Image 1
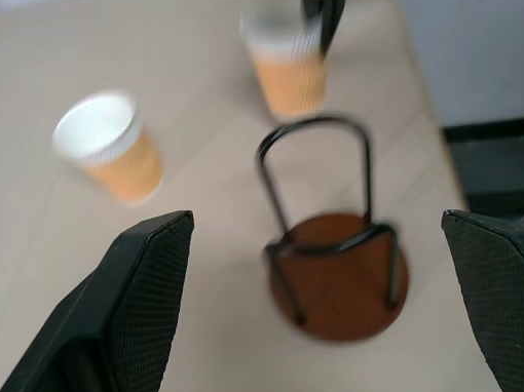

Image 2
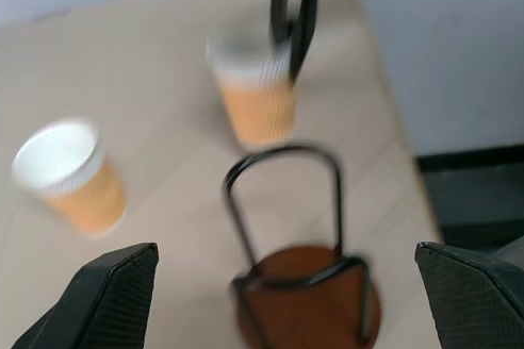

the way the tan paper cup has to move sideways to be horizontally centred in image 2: right.
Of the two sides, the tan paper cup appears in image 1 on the left.
